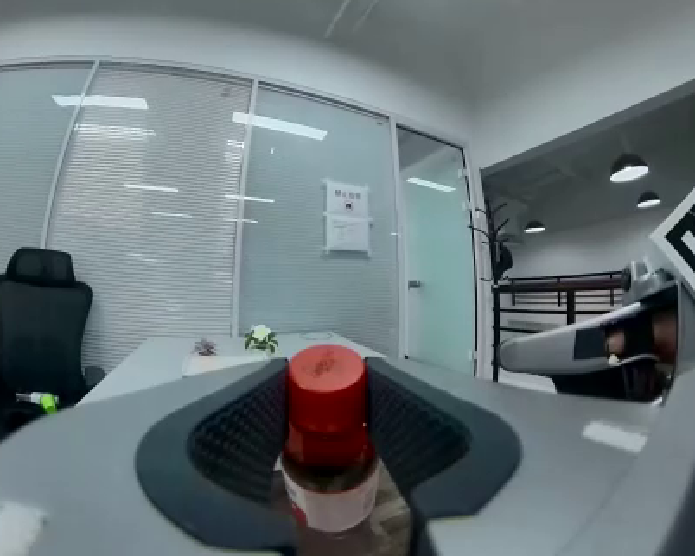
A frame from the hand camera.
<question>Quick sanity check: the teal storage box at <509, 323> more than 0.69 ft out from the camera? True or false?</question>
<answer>not in this picture</answer>
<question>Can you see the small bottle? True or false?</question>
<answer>true</answer>
